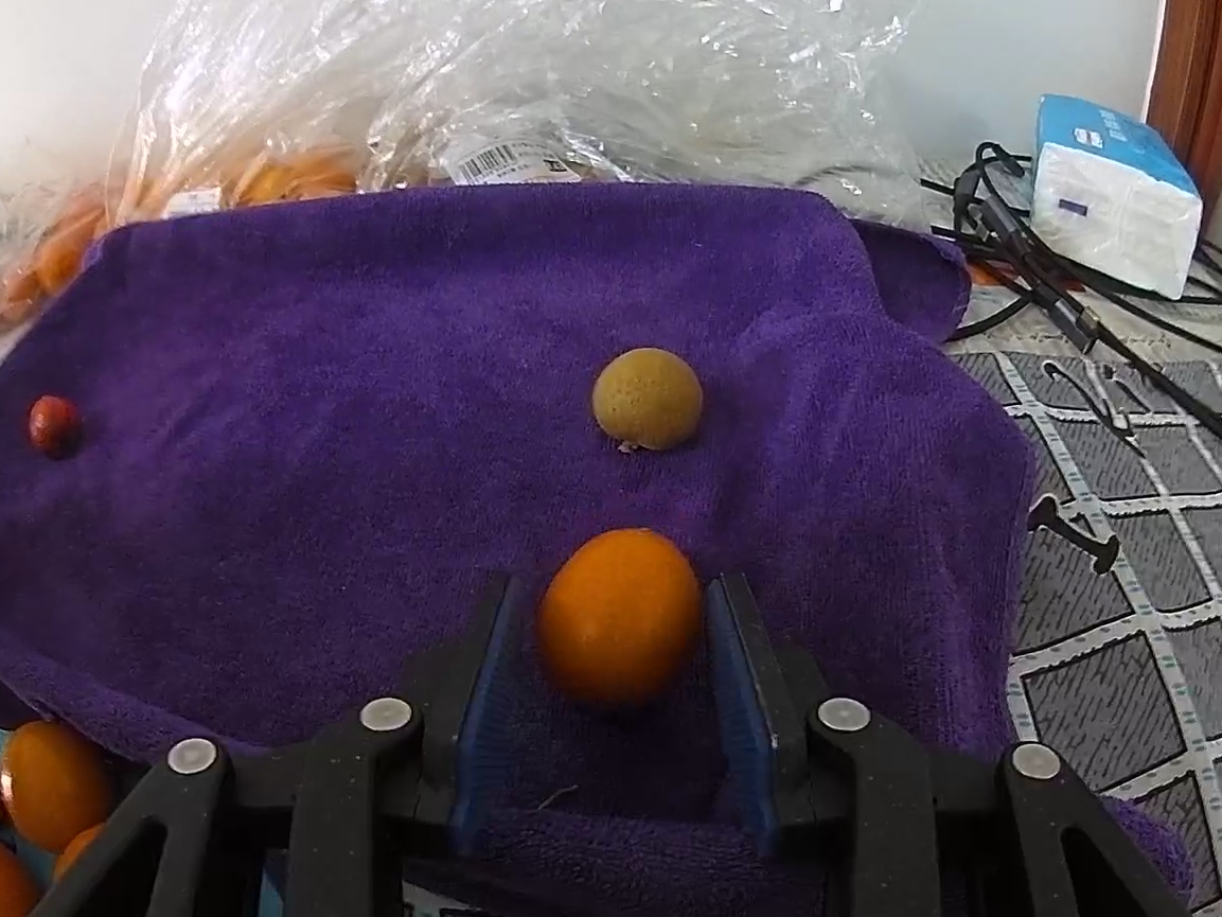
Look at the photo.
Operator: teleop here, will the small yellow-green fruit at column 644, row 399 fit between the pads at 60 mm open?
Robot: Yes.
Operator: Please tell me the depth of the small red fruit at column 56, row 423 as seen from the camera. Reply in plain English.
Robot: The small red fruit at column 56, row 423 appears at a camera distance of 7.0 in.
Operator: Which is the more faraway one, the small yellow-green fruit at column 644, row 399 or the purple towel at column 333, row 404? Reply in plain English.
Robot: Between the purple towel at column 333, row 404 and the small yellow-green fruit at column 644, row 399, the one that lies farther from the camera is the purple towel.
